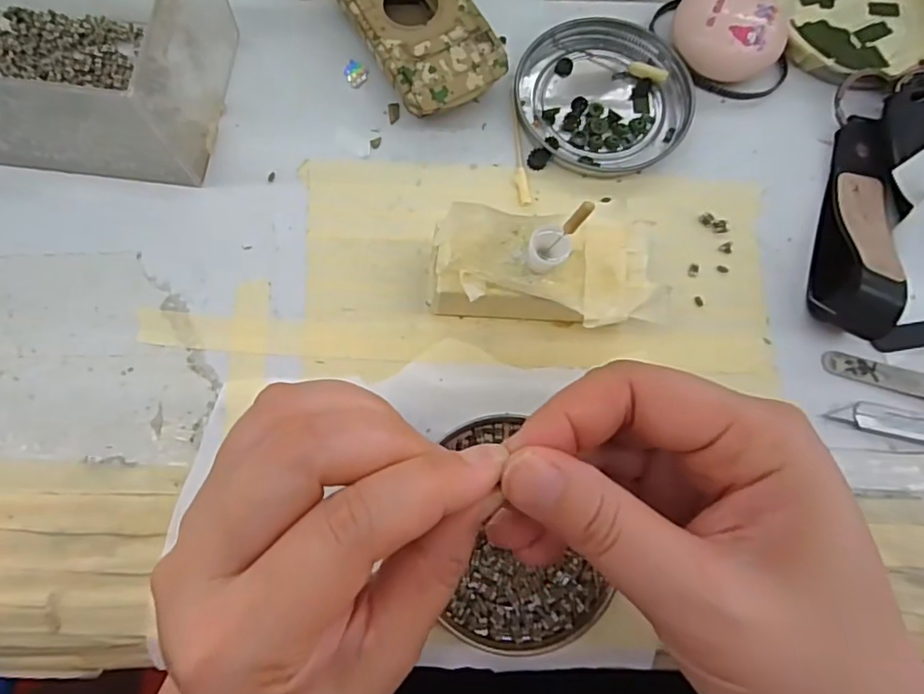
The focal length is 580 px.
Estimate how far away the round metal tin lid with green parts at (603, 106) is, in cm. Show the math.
Opposite edges: (513, 96), (694, 96)
Actual size ≈ 8.4 cm
Size in the image = 694 - 513 = 181 px
Distance = focal length × actual size / size in the image = 580 × 8.4 / 181 = 26.9 cm
